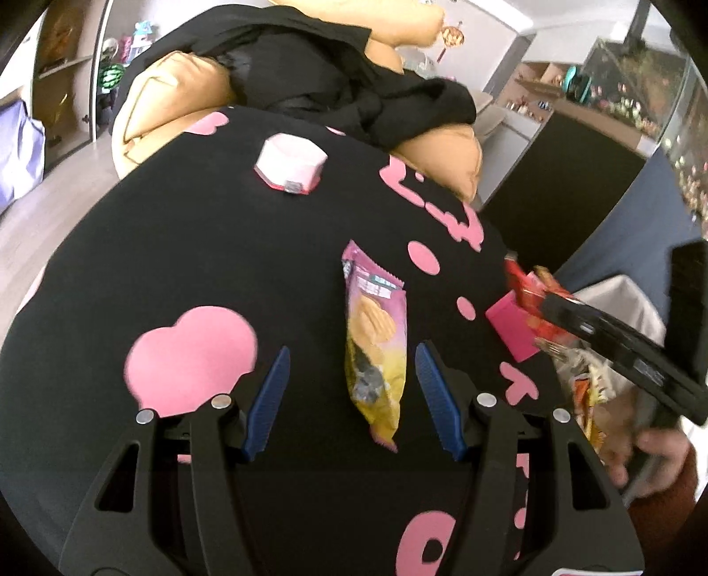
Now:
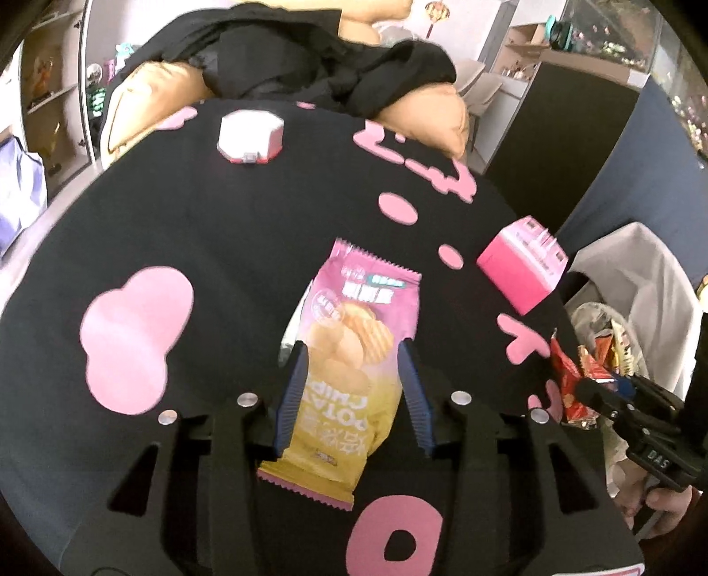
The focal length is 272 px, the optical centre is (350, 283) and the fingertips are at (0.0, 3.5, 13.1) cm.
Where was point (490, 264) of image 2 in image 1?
[497, 319]
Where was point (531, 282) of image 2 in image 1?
[528, 336]
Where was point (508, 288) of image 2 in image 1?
[509, 339]
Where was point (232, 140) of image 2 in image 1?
[277, 167]
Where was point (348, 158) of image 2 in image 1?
[377, 197]
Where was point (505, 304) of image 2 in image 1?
[507, 353]
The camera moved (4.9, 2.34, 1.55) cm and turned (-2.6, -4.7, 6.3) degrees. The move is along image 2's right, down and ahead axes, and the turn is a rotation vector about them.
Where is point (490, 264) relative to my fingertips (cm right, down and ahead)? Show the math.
Same point in image 1: (497, 319)
Lens distortion: too large to triangulate
Estimated depth ≈ 22.9 cm
Right of the camera ≈ 13.0 cm
Down from the camera ≈ -1.7 cm
From the fingertips = (right, down, depth) − fingertips = (13.0, -1.7, 22.9) − (0.0, 3.5, 13.1) = (13.0, -5.2, 9.8) cm
Between the fingers? no
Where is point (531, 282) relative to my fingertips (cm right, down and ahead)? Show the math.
Same point in image 1: (528, 336)
Lens distortion: too large to triangulate
Estimated depth ≈ 19.9 cm
Right of the camera ≈ 15.7 cm
Down from the camera ≈ -0.1 cm
From the fingertips = (right, down, depth) − fingertips = (15.7, -0.1, 19.9) − (0.0, 3.5, 13.1) = (15.7, -3.6, 6.8) cm
Between the fingers? no
